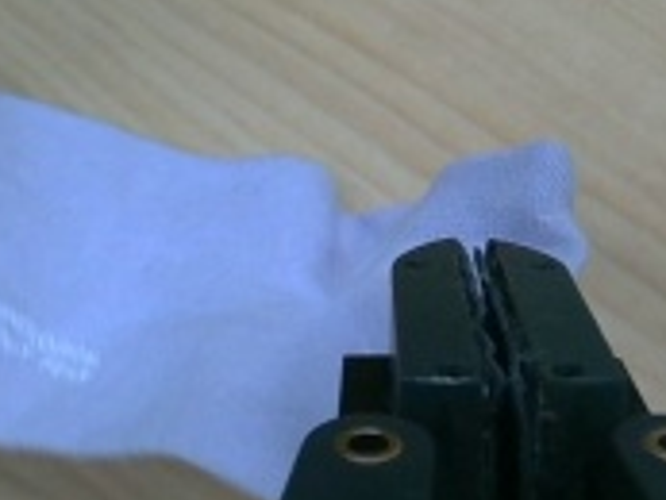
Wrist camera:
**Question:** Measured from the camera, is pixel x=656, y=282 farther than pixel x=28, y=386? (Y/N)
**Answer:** Y

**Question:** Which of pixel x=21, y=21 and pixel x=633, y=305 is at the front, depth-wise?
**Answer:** pixel x=633, y=305

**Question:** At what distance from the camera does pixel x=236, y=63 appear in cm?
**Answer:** 22.2 centimetres

